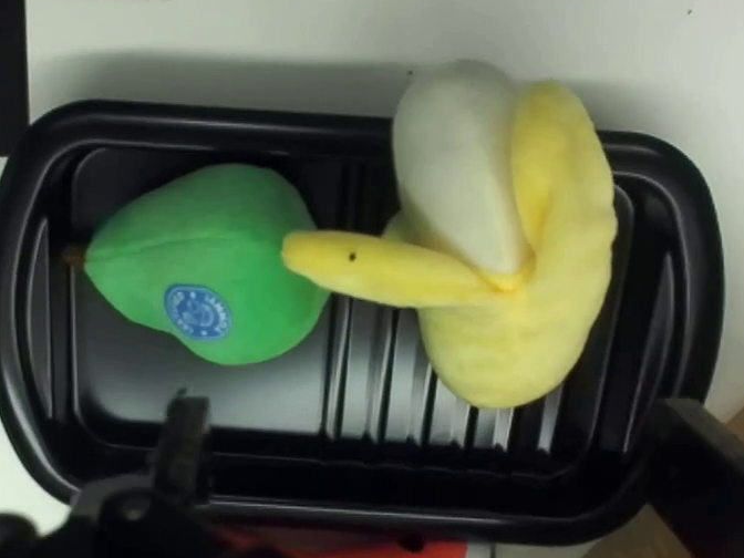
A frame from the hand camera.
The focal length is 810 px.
Measured across, the bright-green plush at (219, 264) comes to 2.8 inches.
From where the picture was taken, the bright-green plush at (219, 264) is about 9.7 inches away.
In camera coordinates, the banana plush at (514, 352) has a depth of 9.5 inches.
From the viewpoint of this photo, the black tray is 12.8 inches away.
